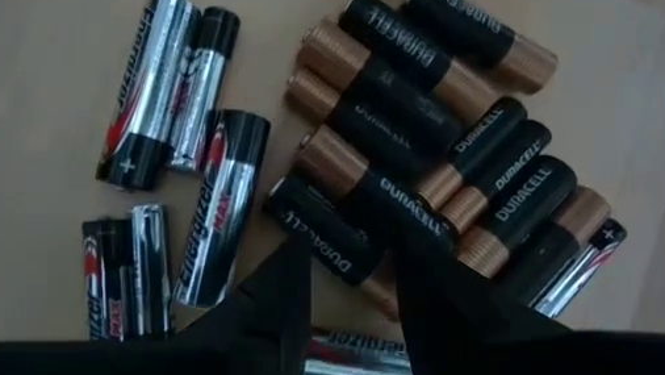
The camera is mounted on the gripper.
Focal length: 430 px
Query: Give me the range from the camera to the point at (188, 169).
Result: 10.5 centimeters
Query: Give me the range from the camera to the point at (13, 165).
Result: 10.1 centimeters
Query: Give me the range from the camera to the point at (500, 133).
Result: 12.7 centimeters
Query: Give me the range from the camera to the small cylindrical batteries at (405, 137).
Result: 11.8 centimeters
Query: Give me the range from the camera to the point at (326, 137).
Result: 11.3 centimeters
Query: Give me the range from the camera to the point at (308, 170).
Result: 11.2 centimeters
